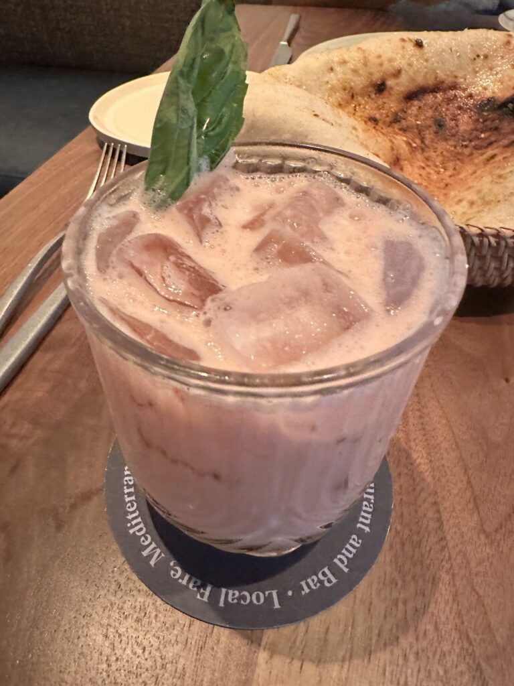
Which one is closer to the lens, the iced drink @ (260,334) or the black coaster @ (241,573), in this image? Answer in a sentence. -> Checking the iced drink @ (260,334) against the black coaster @ (241,573), the one with less depth is the iced drink.
